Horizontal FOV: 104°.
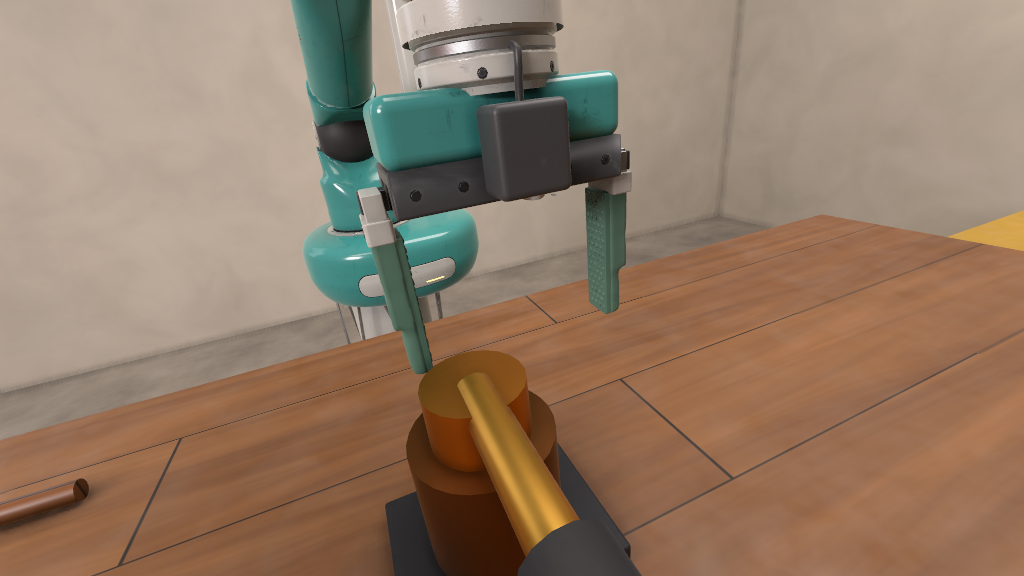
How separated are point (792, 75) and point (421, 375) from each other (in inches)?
128.90

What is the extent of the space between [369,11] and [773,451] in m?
0.65

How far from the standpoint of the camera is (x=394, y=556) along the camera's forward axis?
0.736 feet

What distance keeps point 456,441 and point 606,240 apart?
0.433 feet

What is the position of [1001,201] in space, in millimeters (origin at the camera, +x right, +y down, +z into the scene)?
(2307, -408, 1920)

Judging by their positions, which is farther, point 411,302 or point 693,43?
point 693,43

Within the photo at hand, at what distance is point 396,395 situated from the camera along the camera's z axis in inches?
14.89

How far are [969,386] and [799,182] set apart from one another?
118.97 inches

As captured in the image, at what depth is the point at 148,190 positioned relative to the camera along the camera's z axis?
1.96 meters

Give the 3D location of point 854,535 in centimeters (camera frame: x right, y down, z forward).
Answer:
(18.8, 13.6, 22.3)

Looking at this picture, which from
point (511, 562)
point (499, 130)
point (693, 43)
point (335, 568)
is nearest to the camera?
point (499, 130)

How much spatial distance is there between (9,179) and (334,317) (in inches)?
57.20

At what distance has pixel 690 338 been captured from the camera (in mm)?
413

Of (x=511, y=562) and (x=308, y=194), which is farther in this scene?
(x=308, y=194)

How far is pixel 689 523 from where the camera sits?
23.9cm

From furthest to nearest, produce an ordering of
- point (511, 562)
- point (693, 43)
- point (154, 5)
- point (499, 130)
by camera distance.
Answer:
point (693, 43), point (154, 5), point (511, 562), point (499, 130)

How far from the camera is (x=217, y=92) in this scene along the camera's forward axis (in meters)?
1.93

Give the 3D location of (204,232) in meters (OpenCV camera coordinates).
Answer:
(-1.589, -0.287, 2.105)

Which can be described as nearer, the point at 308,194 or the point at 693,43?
the point at 308,194

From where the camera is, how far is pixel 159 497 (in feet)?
0.98

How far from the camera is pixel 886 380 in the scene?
329 millimetres

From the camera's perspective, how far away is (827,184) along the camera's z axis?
2.60 metres

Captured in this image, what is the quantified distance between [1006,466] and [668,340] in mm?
226
